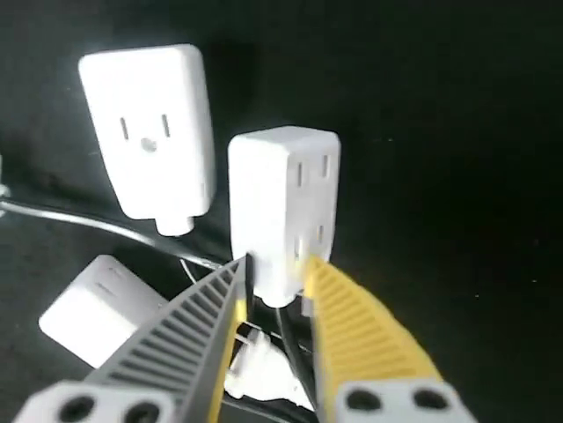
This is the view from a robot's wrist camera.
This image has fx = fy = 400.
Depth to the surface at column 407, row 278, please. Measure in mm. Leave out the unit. 135
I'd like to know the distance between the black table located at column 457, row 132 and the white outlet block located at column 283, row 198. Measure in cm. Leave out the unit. 5.8
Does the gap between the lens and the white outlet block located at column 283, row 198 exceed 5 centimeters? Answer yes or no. Yes
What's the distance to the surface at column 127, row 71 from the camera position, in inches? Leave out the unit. 3.7
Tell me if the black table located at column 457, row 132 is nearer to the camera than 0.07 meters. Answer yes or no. No
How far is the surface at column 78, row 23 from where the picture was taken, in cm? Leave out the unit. 11.5
